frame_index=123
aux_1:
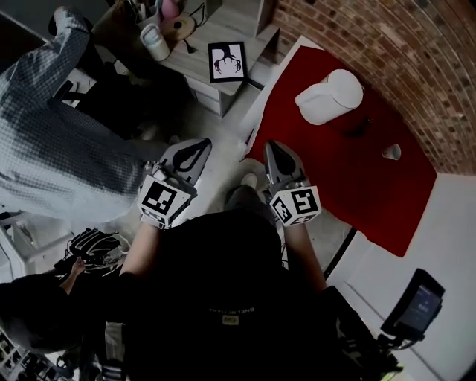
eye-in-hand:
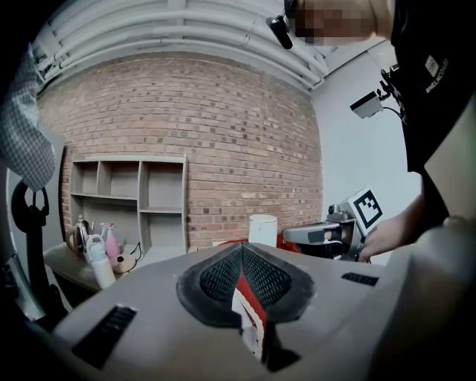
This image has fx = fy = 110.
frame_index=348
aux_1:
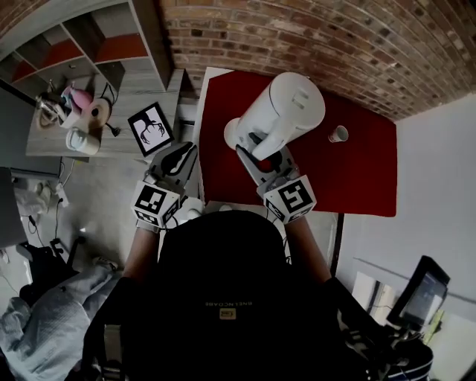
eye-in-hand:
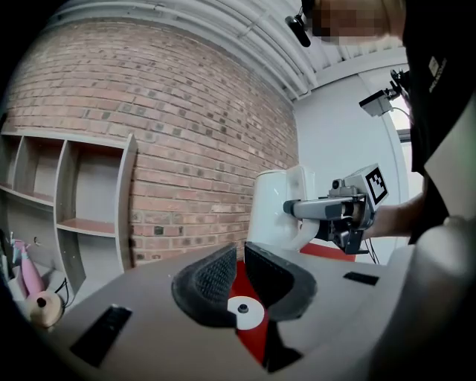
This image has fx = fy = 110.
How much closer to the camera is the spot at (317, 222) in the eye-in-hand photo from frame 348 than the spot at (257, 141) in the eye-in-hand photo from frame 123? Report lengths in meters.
0.730 meters

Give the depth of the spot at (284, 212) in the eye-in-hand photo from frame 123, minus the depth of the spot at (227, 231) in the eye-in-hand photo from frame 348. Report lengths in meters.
0.349 meters

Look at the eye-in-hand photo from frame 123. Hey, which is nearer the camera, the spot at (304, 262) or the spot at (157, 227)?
the spot at (304, 262)

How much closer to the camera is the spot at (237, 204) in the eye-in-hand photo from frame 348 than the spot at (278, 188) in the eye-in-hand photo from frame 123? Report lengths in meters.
0.269 meters

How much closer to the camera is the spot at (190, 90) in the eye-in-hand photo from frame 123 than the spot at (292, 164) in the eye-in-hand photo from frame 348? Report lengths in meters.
0.483 meters

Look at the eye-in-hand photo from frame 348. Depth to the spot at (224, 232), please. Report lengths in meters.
0.624 meters

